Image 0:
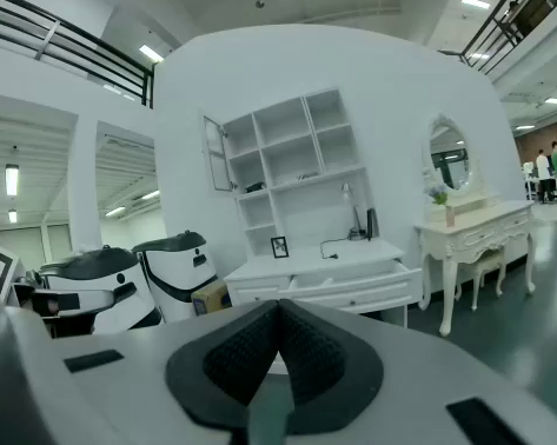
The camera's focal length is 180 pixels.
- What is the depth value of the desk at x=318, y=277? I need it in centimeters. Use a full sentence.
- The picture puts the desk at x=318, y=277 at a depth of 88 centimetres.
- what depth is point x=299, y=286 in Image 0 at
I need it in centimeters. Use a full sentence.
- The z-distance from the camera to point x=299, y=286 in Image 0 is 92 centimetres.
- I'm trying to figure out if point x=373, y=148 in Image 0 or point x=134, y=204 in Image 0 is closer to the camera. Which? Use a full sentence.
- In the comparison between point x=373, y=148 in Image 0 and point x=134, y=204 in Image 0, the closer to the camera is point x=373, y=148 in Image 0.
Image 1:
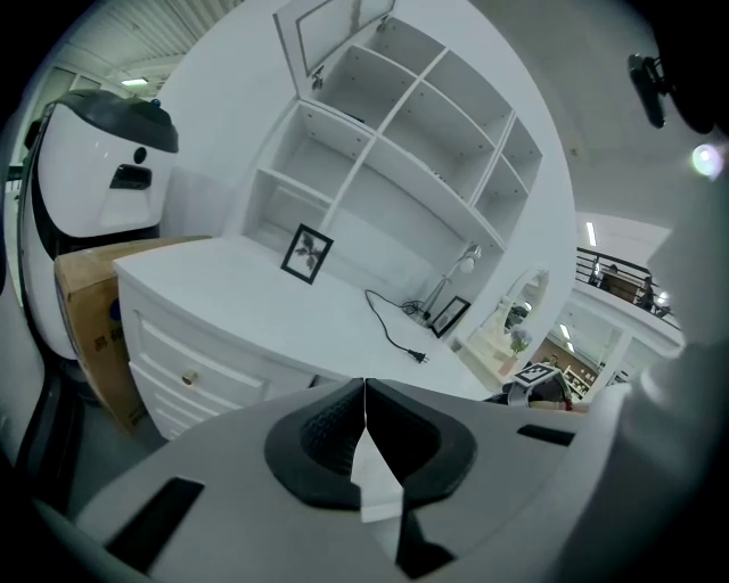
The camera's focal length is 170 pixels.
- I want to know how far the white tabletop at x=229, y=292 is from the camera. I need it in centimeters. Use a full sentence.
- Relative to the camera, the white tabletop at x=229, y=292 sits at a depth of 26 centimetres.
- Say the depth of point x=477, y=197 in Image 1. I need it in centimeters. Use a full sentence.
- The distance from the camera to point x=477, y=197 in Image 1 is 53 centimetres.
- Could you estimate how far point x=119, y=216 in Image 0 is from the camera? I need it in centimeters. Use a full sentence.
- The camera sees point x=119, y=216 in Image 0 at a depth of 451 centimetres.
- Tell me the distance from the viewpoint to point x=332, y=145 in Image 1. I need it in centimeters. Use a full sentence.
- Seen from the camera, point x=332, y=145 in Image 1 lies at a depth of 56 centimetres.
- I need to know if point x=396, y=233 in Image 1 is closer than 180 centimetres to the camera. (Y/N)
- Y.
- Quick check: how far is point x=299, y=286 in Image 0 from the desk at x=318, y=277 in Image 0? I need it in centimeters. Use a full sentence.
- Point x=299, y=286 in Image 0 and the desk at x=318, y=277 in Image 0 are 12 centimetres apart.
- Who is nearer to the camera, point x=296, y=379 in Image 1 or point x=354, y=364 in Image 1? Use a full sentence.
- Point x=296, y=379 in Image 1 and point x=354, y=364 in Image 1 differ in depth, and the closer of them is point x=296, y=379 in Image 1.
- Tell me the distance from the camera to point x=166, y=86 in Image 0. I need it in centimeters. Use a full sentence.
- The camera depth at point x=166, y=86 in Image 0 is 170 centimetres.
